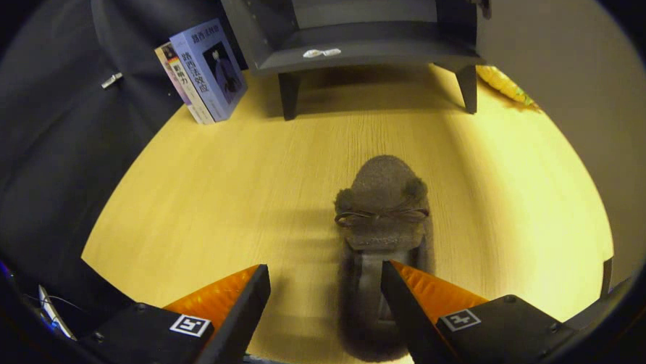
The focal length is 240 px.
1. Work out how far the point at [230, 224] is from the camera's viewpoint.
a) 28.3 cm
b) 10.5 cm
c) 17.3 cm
a
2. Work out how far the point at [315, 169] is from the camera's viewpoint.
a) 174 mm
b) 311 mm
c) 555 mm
b
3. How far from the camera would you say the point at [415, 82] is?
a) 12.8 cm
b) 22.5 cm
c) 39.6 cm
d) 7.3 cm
c
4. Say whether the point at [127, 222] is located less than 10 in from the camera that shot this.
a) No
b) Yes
a
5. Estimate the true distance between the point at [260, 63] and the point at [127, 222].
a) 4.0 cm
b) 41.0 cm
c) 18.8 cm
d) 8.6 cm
b
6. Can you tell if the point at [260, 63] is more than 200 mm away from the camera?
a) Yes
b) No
a
